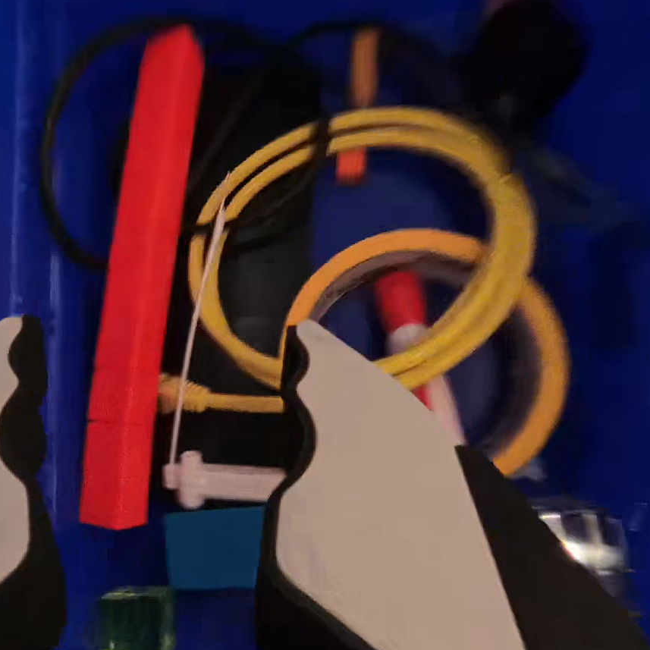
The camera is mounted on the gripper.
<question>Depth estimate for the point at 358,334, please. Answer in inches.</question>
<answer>The camera is 10.3 in from the point at 358,334.</answer>
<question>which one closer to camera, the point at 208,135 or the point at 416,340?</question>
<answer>The point at 416,340.</answer>
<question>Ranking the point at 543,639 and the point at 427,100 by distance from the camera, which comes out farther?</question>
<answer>The point at 427,100 is more distant.</answer>
